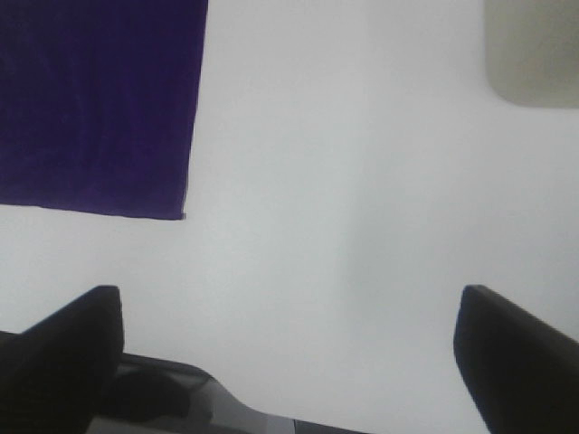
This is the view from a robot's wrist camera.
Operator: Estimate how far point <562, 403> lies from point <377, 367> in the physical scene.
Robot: 10.1 inches.
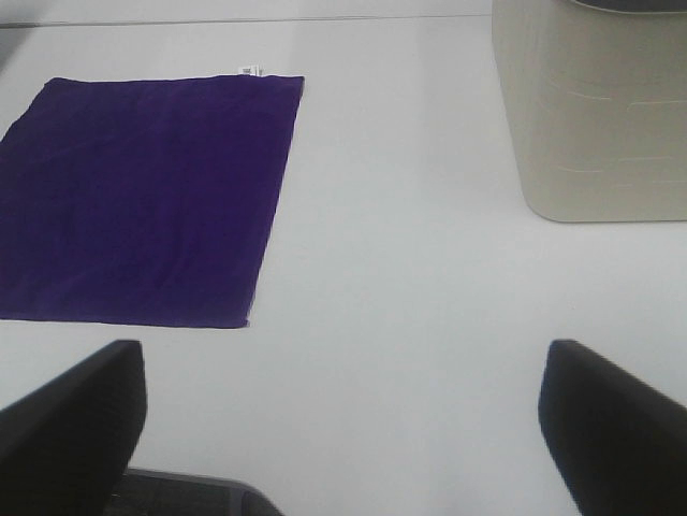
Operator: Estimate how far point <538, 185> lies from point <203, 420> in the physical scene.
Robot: 12.0 inches.
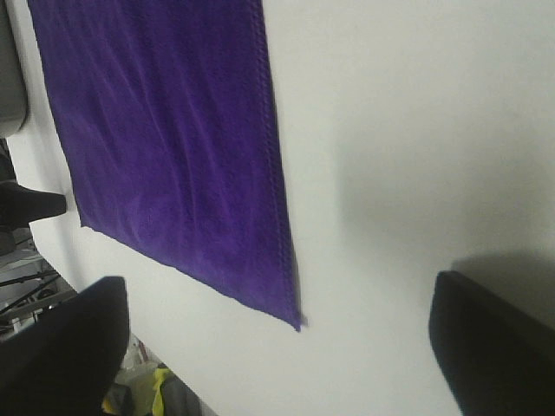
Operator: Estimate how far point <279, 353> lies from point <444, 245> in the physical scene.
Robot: 4.2 inches.
